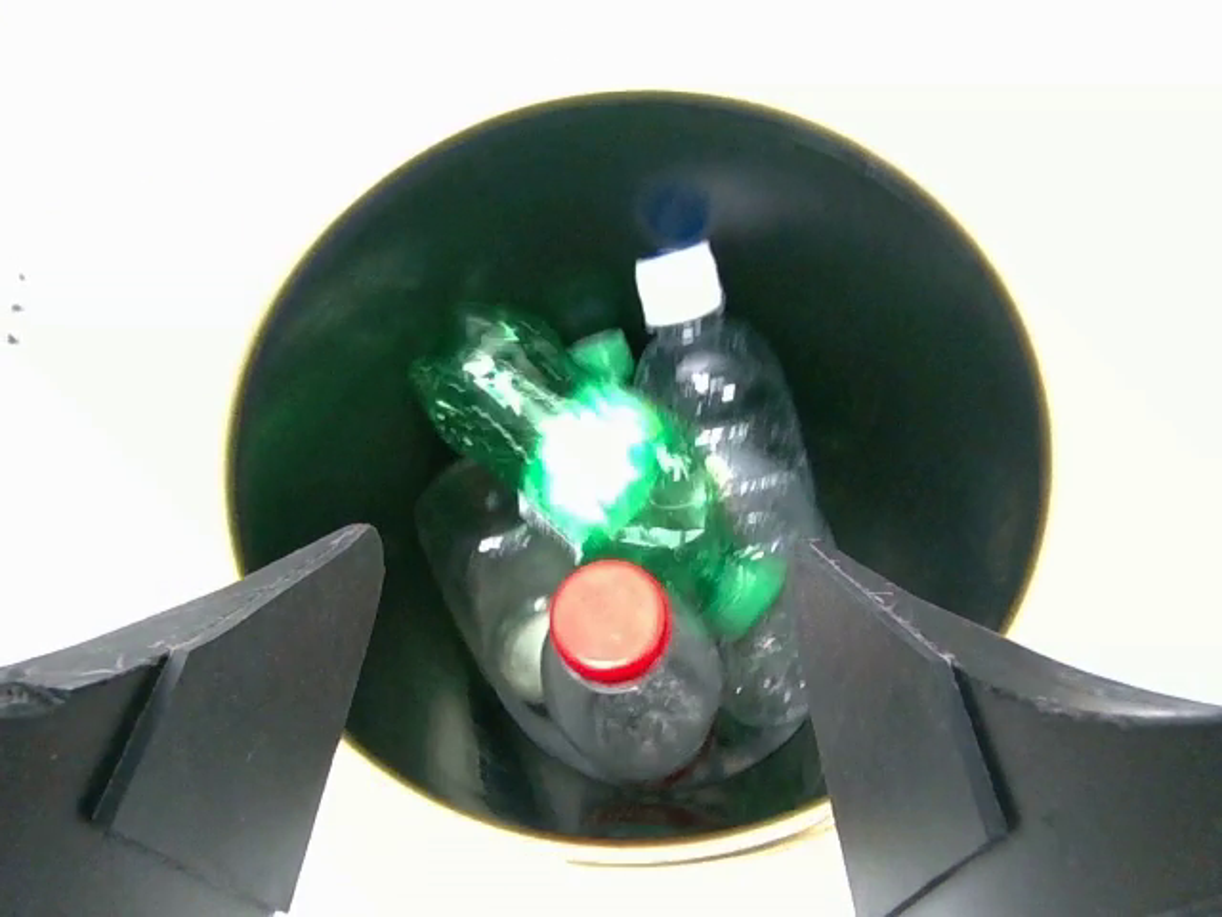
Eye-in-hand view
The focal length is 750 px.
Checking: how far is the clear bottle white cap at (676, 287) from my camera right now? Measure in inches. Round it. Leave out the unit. 12
